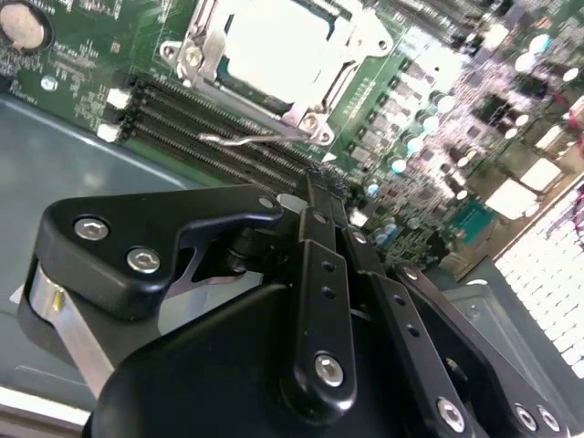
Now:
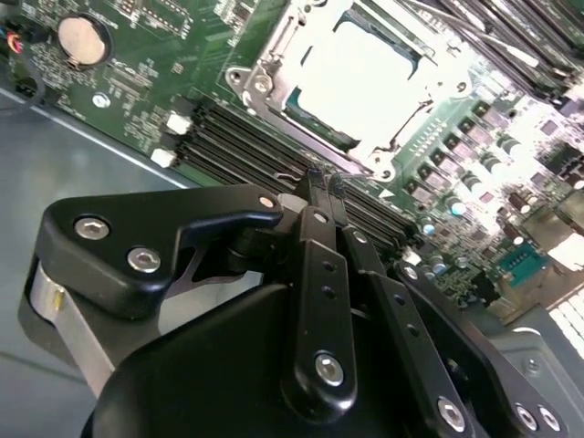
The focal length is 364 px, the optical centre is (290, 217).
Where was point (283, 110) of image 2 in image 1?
[216, 80]
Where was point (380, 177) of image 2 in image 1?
[320, 141]
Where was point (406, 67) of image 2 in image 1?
[323, 28]
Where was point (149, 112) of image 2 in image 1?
[95, 92]
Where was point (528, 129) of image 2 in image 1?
[455, 82]
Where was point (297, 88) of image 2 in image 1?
[224, 57]
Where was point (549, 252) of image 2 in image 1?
[488, 202]
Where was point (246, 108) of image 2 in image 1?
[182, 80]
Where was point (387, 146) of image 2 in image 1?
[319, 108]
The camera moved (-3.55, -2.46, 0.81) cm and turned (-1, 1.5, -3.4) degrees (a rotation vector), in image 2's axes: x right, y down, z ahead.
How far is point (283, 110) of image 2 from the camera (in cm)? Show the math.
Same point in image 1: (216, 80)
Lens distortion: small
With the camera's turn undone = (216, 80) rotated by (1, -1.5, 3.4) degrees = (214, 67)
Parallax in x = 214 - 283 = -69 px
Pixels from centre = 214 - 290 = -76 px
Depth = (focal length * move right - pixels from centre * move ahead) / parallax = (364 * (-3.55) - (-76) * 0.81) / (-69) = (-1292.2 - (-61.56)) / (-69) = -1230.64 / (-69) = 17.8 cm
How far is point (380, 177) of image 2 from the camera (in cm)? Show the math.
Same point in image 1: (320, 141)
Lens distortion: small
With the camera's turn undone = (320, 141) rotated by (1, -1.5, 3.4) degrees = (315, 136)
Parallax in x = 315 - 380 = -65 px
Pixels from centre = 315 - 290 = 25 px
Depth = (focal length * move right - pixels from centre * move ahead) / parallax = (364 * (-3.55) - 25 * 0.81) / (-65) = (-1292.2 - 20.25) / (-65) = -1312.45 / (-65) = 20.2 cm
